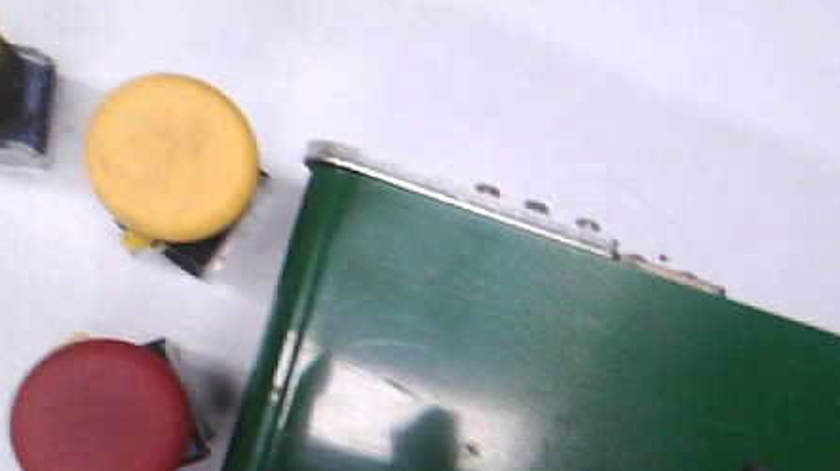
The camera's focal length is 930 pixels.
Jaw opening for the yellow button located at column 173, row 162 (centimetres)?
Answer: I'd estimate 3.7 cm.
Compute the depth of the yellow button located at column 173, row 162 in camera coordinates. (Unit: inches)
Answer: It's 8.6 in away.
